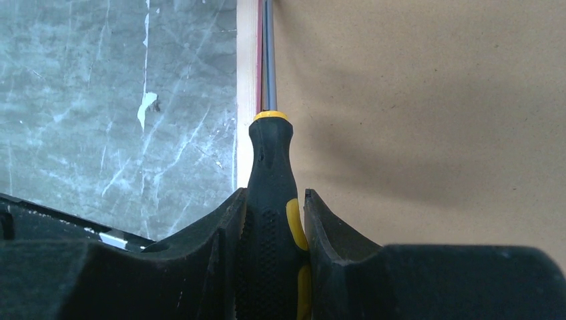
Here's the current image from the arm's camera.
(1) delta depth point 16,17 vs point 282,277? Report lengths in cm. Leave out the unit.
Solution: 13.5
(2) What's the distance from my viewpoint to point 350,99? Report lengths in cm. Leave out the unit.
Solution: 19.7
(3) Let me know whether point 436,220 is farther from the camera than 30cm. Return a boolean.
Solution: false
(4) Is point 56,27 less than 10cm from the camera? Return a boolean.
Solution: false
